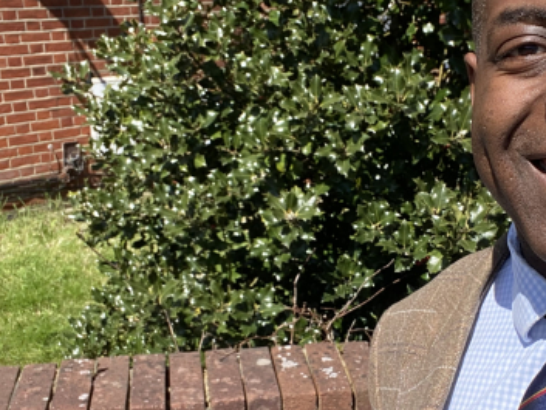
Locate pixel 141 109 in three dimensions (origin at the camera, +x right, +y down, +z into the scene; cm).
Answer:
(-47, -34, 320)

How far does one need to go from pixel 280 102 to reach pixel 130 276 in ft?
3.06

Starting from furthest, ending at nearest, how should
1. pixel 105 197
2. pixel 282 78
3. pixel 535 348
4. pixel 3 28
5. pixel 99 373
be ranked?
1. pixel 3 28
2. pixel 105 197
3. pixel 282 78
4. pixel 99 373
5. pixel 535 348

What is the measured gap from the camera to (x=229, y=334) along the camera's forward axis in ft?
9.33

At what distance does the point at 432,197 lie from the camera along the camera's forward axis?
8.47 feet

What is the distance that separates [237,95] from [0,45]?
173 inches

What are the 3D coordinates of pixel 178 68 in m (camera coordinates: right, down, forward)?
(-0.32, -0.47, 3.10)

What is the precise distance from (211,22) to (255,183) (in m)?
0.65

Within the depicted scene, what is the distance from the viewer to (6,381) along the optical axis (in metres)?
2.29

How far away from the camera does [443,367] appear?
1557mm

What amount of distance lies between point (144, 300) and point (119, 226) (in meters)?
0.34

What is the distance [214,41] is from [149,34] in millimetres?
404

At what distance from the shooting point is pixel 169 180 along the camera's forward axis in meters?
3.20

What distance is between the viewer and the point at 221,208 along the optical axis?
2.87 metres

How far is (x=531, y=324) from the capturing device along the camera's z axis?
143cm

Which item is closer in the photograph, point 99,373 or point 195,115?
point 99,373

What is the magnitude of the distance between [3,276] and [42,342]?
1.25m

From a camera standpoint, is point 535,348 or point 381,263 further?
point 381,263

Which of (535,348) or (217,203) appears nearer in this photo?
(535,348)

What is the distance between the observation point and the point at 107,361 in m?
2.37

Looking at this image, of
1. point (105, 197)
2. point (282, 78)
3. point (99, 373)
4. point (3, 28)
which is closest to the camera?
point (99, 373)

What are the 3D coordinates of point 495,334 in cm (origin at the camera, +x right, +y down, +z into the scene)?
(41, 24, 155)

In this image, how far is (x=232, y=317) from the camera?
2.83m
